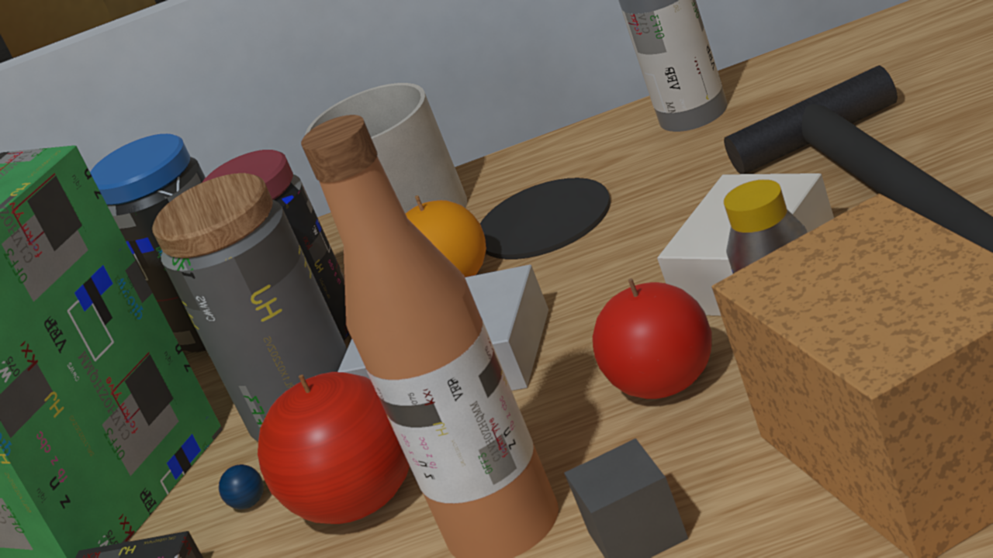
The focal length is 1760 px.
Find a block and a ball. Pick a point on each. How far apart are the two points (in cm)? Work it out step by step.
Block: at (627, 503), depth ~ 81.2 cm
Ball: at (240, 487), depth ~ 96.6 cm
Offset in the image plane ~ 20.1 cm
Depth offset = 96.6 - 81.2 = 15.4 cm
Straight-line distance = sqrt(offset in the image plane**2 + depth offset**2) = sqrt(20.1**2 + 15.4**2) = 25.3 cm
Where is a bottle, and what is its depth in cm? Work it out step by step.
Position in the image: (430, 359)
Edge pixels: (364, 364), (479, 313)
Size in the image = sqrt((479 - 364)**2 + (364 - 313)**2) = 126 px
Real size ~ 5.8 cm
Distance = focal length * real size / size in the image = 1760 * 5.8 / 126 = 81.0 cm
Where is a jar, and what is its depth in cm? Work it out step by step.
Position in the image: (247, 291)
Edge pixels: (196, 328), (311, 271)
Size in the image = sqrt((311 - 196)**2 + (328 - 271)**2) = 128 px
Real size ~ 7.2 cm
Distance = focal length * real size / size in the image = 1760 * 7.2 / 128 = 99.0 cm
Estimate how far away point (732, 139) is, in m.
1.101
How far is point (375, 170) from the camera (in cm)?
78.3
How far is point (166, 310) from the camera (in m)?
1.139
